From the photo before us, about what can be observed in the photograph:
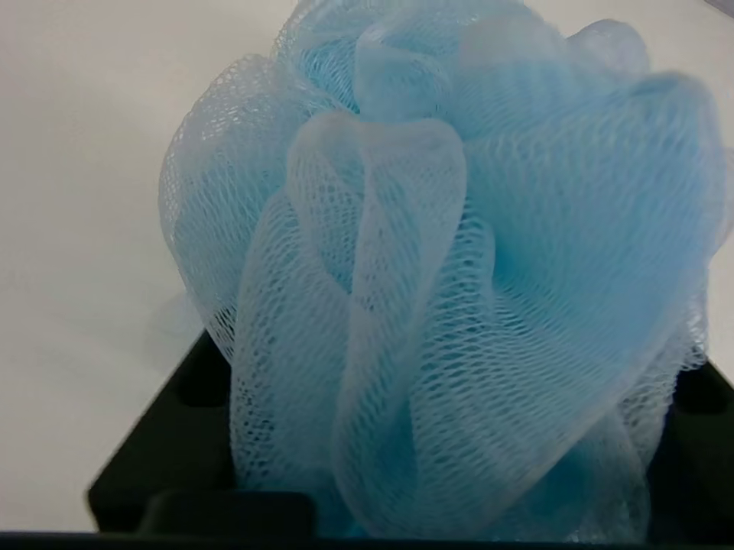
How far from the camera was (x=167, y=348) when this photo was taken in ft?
0.725

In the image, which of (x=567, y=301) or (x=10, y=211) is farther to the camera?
(x=10, y=211)

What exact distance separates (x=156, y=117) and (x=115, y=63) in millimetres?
28

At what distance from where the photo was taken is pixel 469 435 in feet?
0.224

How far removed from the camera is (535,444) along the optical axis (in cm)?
6.8

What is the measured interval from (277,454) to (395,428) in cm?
1.9

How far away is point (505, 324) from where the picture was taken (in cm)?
7.0

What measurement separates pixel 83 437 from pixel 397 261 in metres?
0.207

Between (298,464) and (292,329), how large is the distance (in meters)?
0.021

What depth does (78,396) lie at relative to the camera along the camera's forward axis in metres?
0.217

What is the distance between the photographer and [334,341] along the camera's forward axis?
73mm

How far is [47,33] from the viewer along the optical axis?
0.216 metres

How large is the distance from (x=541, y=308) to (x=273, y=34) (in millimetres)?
201

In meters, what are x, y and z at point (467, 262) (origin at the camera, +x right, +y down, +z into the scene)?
(0.014, -0.002, 0.070)

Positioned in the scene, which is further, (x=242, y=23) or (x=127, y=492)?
(x=242, y=23)

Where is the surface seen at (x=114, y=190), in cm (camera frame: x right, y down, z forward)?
(-10.9, -3.6, 21.9)

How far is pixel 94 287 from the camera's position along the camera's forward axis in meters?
0.218

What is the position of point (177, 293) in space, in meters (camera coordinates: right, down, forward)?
(-0.083, 0.008, 0.221)

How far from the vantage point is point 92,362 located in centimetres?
21.8

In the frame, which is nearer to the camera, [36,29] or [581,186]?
[581,186]

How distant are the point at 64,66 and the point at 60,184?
50mm
